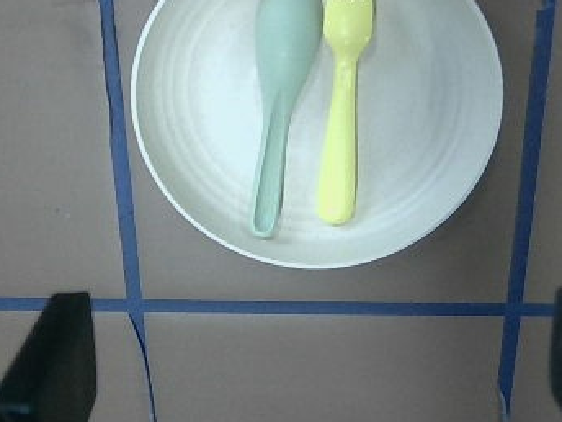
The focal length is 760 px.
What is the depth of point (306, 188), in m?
0.46
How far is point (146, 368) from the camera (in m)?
0.51
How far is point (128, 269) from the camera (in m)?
0.48
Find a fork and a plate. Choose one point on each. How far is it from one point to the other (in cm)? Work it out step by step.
Fork: at (348, 2), depth ~ 40.2 cm
Plate: at (428, 67), depth ~ 43.0 cm
Gap in the image plane ~ 5.8 cm
Depth gap = 43.0 - 40.2 = 2.8 cm
Total distance = sqrt(gap in the image plane**2 + depth gap**2) = sqrt(5.8**2 + 2.8**2) = 6.4 cm
